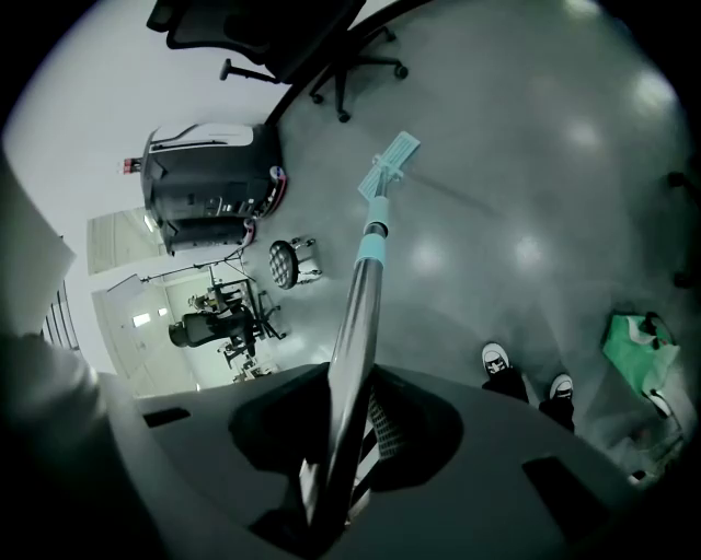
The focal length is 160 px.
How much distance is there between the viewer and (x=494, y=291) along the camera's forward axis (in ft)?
1.718

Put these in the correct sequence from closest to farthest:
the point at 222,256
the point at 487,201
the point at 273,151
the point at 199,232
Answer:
the point at 487,201
the point at 273,151
the point at 199,232
the point at 222,256

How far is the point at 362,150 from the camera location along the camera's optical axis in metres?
0.732

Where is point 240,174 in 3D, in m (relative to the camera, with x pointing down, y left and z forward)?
(-0.764, 0.784, 0.932)

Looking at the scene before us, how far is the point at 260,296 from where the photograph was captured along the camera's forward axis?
1956 mm

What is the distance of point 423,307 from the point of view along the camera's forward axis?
73.7cm

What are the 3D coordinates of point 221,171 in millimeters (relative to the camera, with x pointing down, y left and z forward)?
(-757, 882, 840)

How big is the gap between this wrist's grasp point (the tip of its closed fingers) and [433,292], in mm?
695

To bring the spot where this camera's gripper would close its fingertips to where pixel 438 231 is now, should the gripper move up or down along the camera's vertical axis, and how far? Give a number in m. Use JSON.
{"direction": "up", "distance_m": 0.259}

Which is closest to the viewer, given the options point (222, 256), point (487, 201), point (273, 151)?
point (487, 201)

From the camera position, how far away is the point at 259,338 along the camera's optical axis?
2.919 metres

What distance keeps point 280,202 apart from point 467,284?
4.843 ft

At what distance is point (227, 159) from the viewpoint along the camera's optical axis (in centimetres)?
85.0

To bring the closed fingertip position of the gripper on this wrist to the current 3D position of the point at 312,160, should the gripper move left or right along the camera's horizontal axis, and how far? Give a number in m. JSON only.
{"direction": "left", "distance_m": 0.248}

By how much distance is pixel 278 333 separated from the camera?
2048 millimetres

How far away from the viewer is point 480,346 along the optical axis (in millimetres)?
590

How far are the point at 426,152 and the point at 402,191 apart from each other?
0.201 meters

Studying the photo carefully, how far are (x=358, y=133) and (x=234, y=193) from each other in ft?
3.111

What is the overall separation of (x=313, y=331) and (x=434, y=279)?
1.112m

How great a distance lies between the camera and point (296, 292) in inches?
57.20

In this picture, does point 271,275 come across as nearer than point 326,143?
No

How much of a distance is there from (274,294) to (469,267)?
182.8cm

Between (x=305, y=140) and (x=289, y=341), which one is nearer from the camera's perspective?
(x=305, y=140)

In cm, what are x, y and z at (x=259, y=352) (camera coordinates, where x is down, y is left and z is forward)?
(160.7, 204.5, 327.1)

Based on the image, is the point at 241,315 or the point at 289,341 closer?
the point at 241,315

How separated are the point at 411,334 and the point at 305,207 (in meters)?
1.076

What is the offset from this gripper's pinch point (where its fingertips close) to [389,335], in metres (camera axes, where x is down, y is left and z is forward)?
(0.254, -0.228, 0.793)
